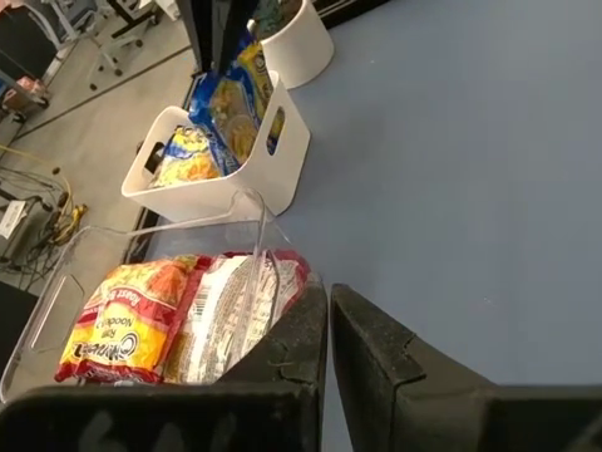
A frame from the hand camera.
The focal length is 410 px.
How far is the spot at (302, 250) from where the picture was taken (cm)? About 38.2 centimeters.
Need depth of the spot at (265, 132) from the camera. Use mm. About 381 millimeters.
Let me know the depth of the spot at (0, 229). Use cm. About 294.2 centimeters.
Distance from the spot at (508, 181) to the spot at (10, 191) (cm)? About 406.5 centimeters.
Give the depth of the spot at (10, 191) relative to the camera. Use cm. About 338.7 centimeters.
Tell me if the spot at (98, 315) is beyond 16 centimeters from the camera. Yep.
